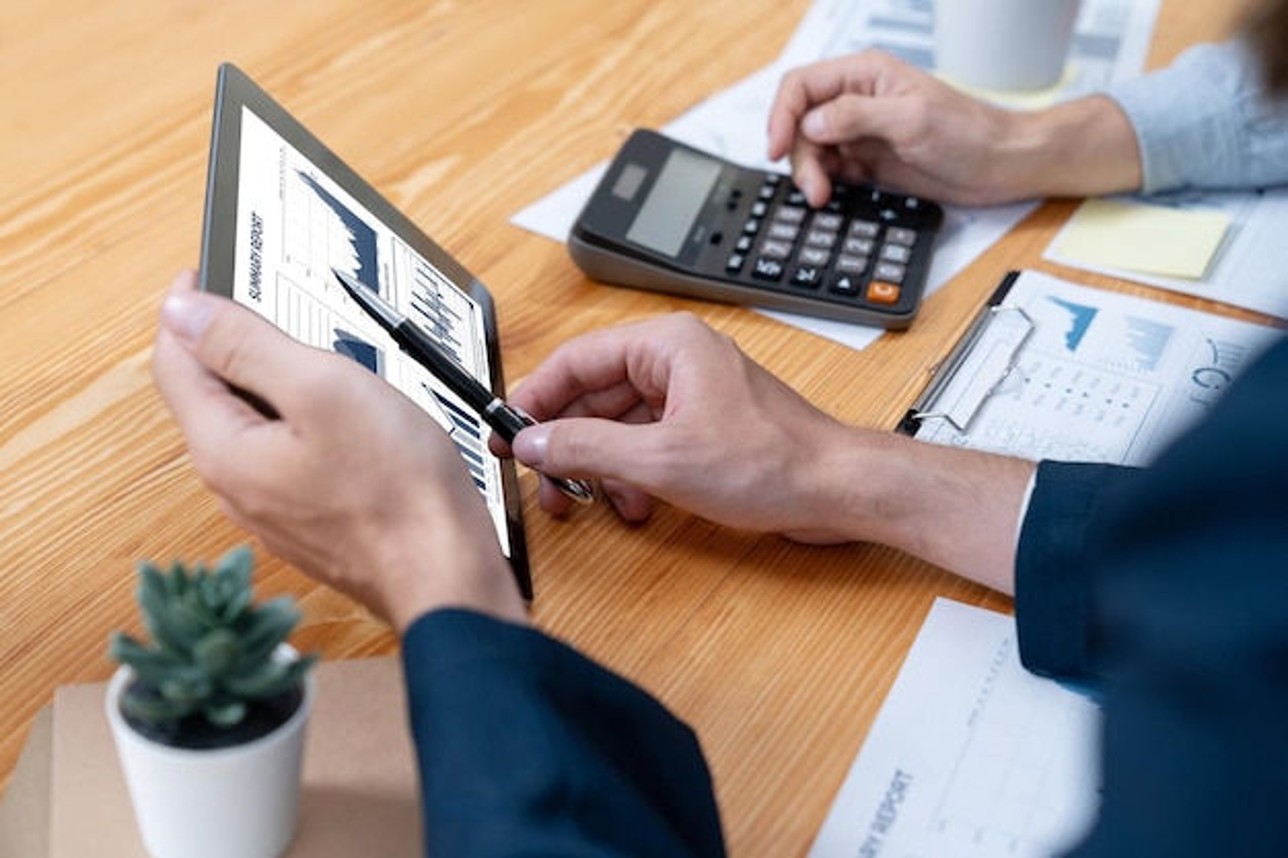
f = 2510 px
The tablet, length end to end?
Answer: About 25.9 cm
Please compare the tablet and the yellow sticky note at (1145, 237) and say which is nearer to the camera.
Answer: The tablet
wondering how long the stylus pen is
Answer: About 15.1 cm
